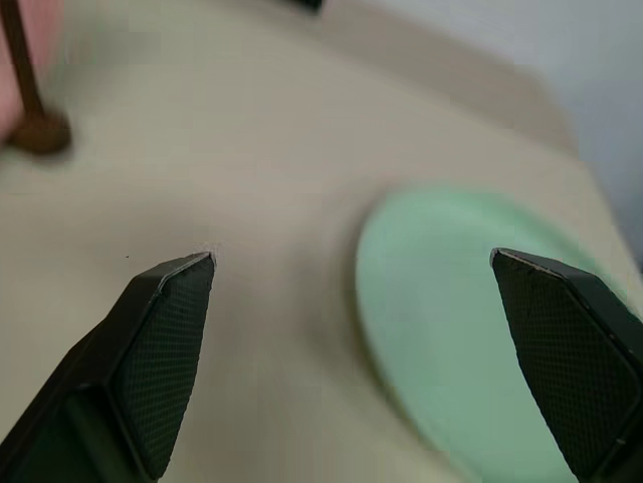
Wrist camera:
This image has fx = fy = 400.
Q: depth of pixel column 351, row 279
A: 219 millimeters
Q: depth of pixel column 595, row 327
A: 65 millimeters
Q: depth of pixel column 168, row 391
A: 72 millimeters
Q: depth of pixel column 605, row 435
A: 63 millimeters
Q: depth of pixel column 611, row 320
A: 64 millimeters
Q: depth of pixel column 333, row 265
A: 221 millimeters
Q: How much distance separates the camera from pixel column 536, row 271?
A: 82 millimeters
